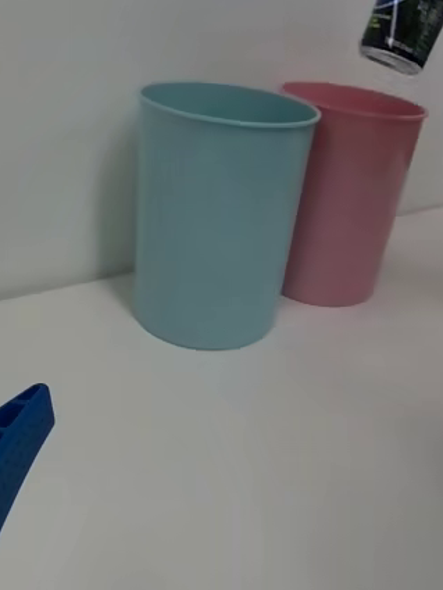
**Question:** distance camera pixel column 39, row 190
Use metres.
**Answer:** roughly 0.526 m

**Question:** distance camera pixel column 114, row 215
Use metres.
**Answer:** roughly 0.581 m

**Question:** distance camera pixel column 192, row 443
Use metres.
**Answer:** roughly 0.400 m

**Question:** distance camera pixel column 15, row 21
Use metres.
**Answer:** roughly 0.453 m

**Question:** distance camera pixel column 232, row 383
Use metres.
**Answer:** roughly 0.462 m

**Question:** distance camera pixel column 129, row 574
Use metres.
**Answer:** roughly 0.314 m

